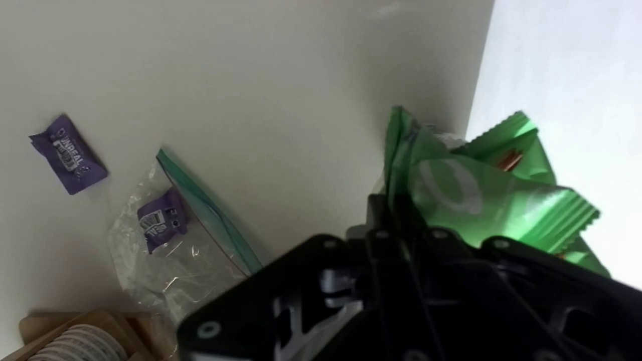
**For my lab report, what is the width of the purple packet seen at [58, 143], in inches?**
Approximately 1.6 inches.

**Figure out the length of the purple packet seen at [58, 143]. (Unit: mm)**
My estimate is 71 millimetres.

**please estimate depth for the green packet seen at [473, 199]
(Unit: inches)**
The green packet seen at [473, 199] sits about 6.0 inches away.

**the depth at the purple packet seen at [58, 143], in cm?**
It's about 36.9 centimetres away.

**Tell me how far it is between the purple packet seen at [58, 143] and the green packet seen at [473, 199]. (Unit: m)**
I'd say 0.395 metres.

